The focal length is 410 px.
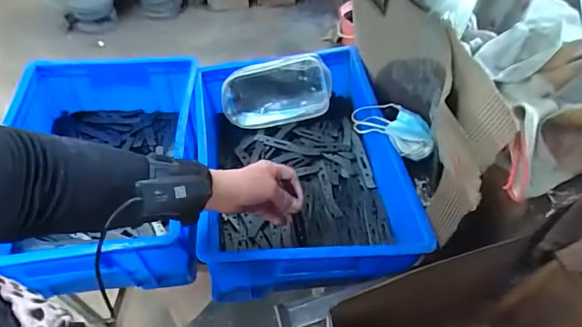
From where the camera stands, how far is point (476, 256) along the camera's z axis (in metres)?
0.406

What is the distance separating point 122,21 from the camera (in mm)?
2101

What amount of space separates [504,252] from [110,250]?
0.455 metres

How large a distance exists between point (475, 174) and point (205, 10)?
194.9 centimetres

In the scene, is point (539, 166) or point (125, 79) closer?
point (539, 166)

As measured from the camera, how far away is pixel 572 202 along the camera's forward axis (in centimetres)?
40.2

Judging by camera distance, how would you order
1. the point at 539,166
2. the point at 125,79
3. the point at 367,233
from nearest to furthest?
the point at 539,166, the point at 367,233, the point at 125,79

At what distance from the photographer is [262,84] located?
28.80 inches

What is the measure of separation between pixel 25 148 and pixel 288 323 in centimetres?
36.2

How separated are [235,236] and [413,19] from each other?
401 mm

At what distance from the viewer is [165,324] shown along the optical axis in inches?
43.72

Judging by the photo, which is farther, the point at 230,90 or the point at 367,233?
the point at 230,90

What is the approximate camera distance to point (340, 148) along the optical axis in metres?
0.713

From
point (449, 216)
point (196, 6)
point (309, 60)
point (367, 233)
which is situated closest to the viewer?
point (449, 216)

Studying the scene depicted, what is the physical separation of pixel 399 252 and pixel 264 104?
0.381 meters

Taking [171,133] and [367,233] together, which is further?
[171,133]

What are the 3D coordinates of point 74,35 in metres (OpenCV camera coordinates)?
(-1.152, -0.682, 2.159)

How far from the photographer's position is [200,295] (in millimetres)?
1092

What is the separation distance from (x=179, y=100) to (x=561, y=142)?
0.649 m

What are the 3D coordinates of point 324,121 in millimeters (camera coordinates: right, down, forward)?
(61, -78, 750)

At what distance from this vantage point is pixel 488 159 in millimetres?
413

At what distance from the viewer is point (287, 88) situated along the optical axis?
2.414 feet

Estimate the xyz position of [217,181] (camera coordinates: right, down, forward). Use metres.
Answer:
(-0.087, 0.021, 0.479)
